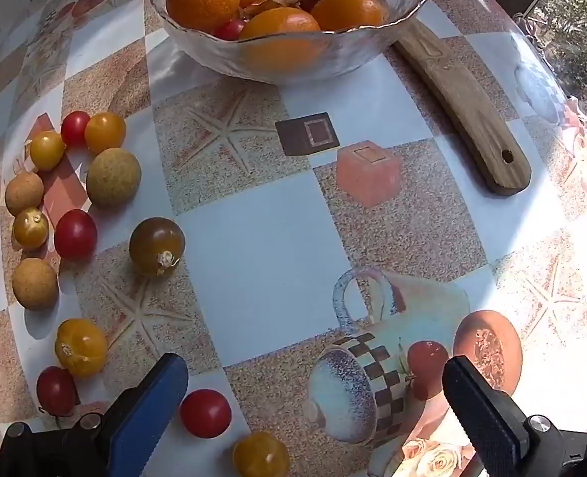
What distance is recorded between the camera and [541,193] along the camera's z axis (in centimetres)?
11.9

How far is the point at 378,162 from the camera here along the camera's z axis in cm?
12.6

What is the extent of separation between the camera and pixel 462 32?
5.53 inches

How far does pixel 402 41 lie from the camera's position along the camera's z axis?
0.132 m

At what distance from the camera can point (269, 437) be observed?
0.327 ft

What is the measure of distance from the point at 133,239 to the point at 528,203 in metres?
0.176

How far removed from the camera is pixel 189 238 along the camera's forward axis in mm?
120

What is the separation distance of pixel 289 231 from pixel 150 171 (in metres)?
0.070

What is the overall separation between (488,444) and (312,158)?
0.123m

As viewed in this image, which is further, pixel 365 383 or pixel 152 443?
pixel 365 383

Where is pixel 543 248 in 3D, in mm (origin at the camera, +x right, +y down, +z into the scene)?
(122, 2, 114)

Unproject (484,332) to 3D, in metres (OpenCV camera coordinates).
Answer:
(0.082, 0.039, 0.109)

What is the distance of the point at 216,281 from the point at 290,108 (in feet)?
0.272

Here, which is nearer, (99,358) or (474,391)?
(474,391)

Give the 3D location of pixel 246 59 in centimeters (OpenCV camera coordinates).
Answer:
(-1.8, -6.6, 10.0)

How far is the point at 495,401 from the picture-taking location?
0.065 meters

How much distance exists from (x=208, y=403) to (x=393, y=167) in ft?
0.400

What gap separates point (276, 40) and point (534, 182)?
0.450ft

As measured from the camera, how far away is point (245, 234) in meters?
0.120

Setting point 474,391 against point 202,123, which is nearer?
point 474,391

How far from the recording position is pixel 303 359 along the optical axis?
109mm
